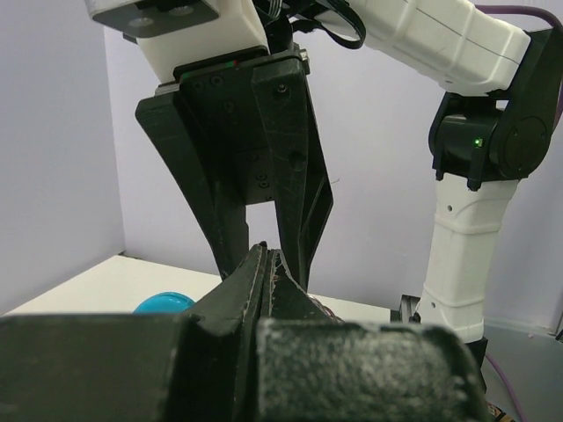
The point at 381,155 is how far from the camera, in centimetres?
68

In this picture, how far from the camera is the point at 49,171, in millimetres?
716

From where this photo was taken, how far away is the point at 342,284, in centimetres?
79

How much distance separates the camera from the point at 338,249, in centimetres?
77

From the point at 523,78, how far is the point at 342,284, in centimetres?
57

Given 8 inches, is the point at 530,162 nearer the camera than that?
no

